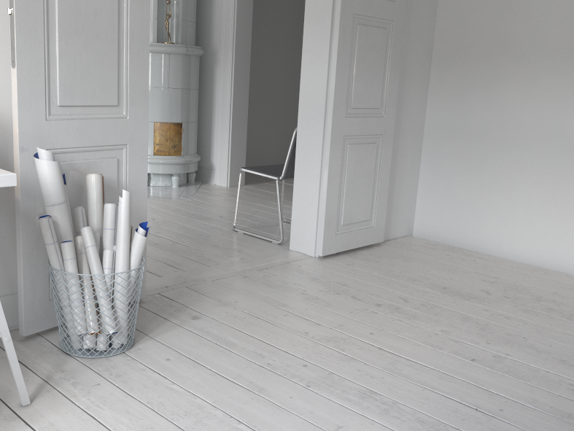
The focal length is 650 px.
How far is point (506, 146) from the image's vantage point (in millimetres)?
4344

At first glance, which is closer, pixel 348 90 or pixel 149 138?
pixel 348 90

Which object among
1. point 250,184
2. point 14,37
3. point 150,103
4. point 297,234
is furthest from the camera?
point 250,184

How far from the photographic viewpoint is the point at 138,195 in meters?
2.96

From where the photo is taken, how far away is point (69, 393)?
7.20 feet

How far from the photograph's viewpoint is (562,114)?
4.08 m

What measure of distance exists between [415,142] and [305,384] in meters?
2.73

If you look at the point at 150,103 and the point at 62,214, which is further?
the point at 150,103

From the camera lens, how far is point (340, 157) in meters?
4.00

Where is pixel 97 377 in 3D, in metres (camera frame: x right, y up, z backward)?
(-0.69, -0.59, -2.32)

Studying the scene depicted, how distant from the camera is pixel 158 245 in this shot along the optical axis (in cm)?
415

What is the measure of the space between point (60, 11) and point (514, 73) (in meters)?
2.95

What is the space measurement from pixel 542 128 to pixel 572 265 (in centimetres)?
89

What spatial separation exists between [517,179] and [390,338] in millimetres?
1951

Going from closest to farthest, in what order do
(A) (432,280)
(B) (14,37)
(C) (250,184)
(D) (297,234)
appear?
(B) (14,37) → (A) (432,280) → (D) (297,234) → (C) (250,184)

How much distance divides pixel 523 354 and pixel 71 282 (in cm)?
189

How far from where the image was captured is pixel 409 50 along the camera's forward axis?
14.5 feet

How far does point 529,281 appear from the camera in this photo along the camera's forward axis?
389 centimetres

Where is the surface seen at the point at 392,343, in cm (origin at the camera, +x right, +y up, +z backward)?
(46, -56, -282)

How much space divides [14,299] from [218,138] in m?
3.97

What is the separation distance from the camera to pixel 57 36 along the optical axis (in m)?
2.47

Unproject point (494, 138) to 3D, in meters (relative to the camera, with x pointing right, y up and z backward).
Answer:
(1.39, 0.52, -4.40)

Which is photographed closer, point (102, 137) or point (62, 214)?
point (62, 214)
